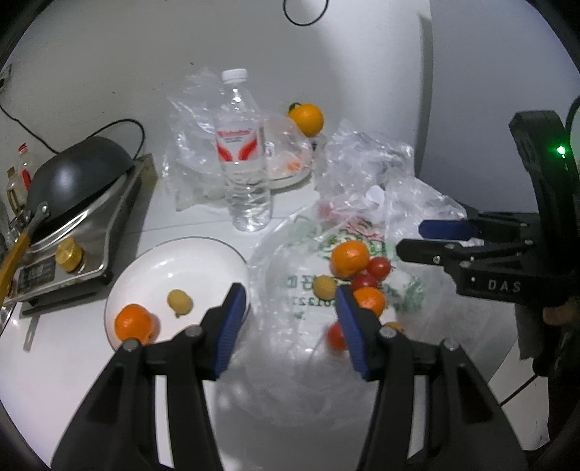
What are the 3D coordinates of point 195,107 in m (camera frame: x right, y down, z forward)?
(-0.142, -0.194, 0.280)

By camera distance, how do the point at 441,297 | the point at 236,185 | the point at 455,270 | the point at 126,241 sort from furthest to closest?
the point at 126,241
the point at 236,185
the point at 441,297
the point at 455,270

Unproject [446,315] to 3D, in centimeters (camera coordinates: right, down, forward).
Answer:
(17.6, 9.1, 18.8)

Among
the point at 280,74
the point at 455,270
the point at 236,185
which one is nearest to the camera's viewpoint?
the point at 455,270

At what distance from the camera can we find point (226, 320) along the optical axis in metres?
0.089

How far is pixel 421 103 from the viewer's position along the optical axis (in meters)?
0.679

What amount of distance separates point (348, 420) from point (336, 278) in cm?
15.9

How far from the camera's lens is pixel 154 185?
50.0 centimetres

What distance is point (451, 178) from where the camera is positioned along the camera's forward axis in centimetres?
51.4

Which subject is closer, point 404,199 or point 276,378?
point 276,378

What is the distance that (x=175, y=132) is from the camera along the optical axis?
32.2cm

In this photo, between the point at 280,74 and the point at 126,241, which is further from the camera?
the point at 280,74

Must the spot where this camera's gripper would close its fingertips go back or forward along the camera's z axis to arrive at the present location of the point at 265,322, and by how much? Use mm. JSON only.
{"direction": "forward", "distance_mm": 43}

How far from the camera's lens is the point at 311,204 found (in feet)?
0.944

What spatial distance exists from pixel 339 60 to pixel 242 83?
500 millimetres

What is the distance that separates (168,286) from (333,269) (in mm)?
196

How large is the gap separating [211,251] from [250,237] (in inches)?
2.96

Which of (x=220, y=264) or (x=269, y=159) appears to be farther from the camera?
(x=269, y=159)

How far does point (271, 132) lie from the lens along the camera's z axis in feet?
1.242

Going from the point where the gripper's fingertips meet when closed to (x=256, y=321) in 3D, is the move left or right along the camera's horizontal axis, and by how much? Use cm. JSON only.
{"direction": "left", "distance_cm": 2.5}

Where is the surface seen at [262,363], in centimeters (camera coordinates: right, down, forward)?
(-2.0, 10.0, 15.0)

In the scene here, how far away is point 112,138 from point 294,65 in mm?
546

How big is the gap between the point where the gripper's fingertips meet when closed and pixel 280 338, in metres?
0.075

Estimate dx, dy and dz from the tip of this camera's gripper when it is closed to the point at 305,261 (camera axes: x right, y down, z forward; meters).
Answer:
(0.021, -0.001, 0.141)

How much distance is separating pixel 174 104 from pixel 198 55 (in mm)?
289

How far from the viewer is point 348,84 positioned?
1.875ft

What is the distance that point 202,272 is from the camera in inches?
9.86
